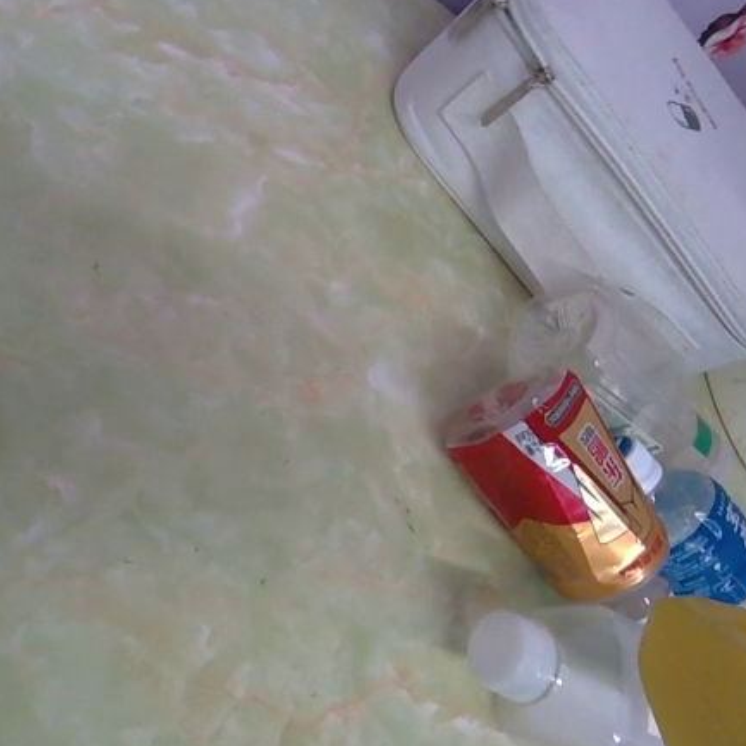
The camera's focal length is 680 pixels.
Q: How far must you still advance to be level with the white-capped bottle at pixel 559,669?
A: About 10.0 centimeters.
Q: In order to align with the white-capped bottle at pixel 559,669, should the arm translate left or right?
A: Right.
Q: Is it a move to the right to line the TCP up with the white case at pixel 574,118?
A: Yes.
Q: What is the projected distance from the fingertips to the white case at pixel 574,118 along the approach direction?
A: About 27.8 centimeters.
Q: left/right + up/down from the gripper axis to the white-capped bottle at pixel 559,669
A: 9.5 centimeters right, then 14.6 centimeters down.
